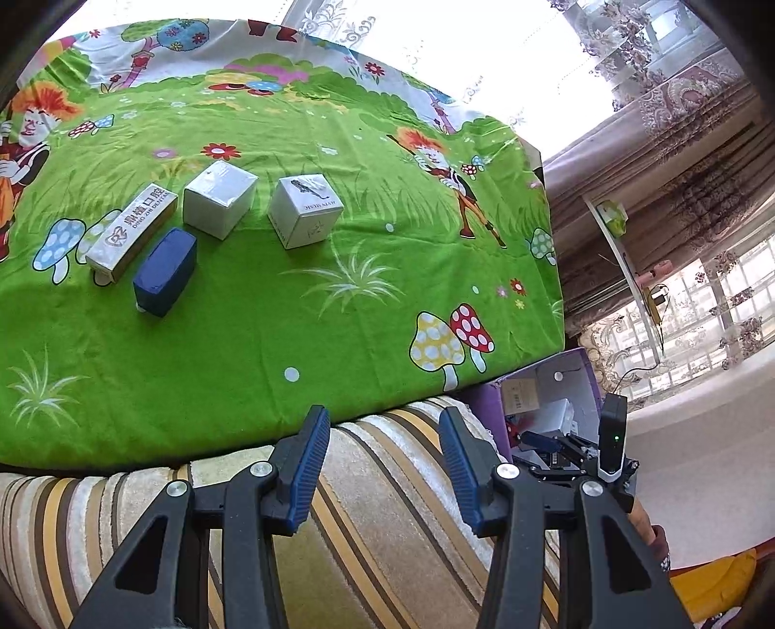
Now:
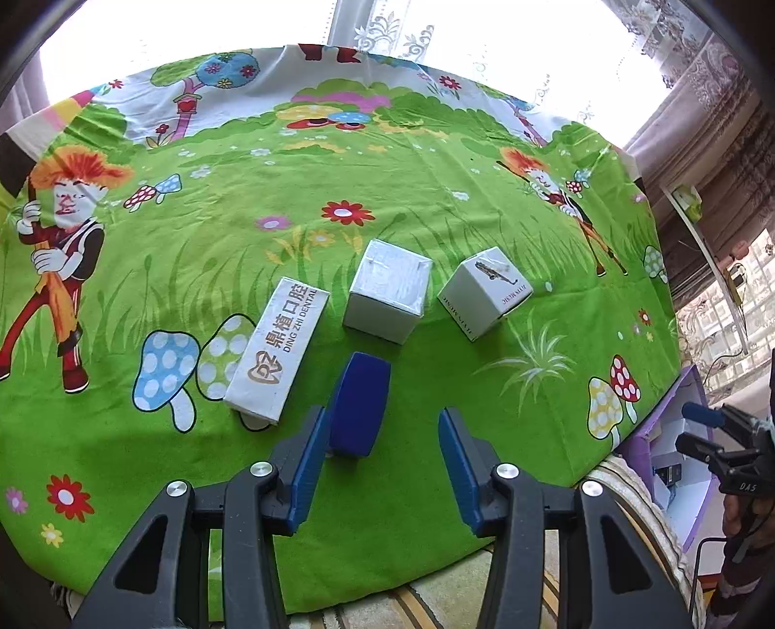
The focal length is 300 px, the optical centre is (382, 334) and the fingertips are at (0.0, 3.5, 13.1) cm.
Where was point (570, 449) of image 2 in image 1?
[381, 366]
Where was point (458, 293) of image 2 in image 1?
[277, 206]
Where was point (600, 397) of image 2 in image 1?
[431, 331]
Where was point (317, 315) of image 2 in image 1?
[162, 208]
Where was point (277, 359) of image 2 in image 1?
[126, 232]
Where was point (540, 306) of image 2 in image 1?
[373, 239]
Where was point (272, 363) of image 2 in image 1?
[122, 234]
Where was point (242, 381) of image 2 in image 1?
[100, 244]
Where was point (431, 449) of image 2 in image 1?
[224, 323]
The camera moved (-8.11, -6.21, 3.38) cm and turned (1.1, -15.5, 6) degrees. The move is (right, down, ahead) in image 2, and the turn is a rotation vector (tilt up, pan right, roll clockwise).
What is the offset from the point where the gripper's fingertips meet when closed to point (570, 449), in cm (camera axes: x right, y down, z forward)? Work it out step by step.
In image 1: (381, 366)
Lens distortion: too large to triangulate
Estimated depth ≈ 18.3 cm
Right of the camera ≈ 14.4 cm
Down from the camera ≈ 8.8 cm
Offset = (right, down, depth) − fingertips = (14.4, 8.8, 18.3) − (0.0, 3.5, 13.1) = (14.4, 5.3, 5.2) cm
Between the fingers? no
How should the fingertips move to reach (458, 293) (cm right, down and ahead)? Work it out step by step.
In image 1: (277, 206)
Lens distortion: too large to triangulate
Estimated depth ≈ 18.6 cm
Right of the camera ≈ 4.9 cm
Down from the camera ≈ -2.6 cm
Offset = (right, down, depth) − fingertips = (4.9, -2.6, 18.6) − (0.0, 3.5, 13.1) = (4.9, -6.1, 5.5) cm
Between the fingers? no
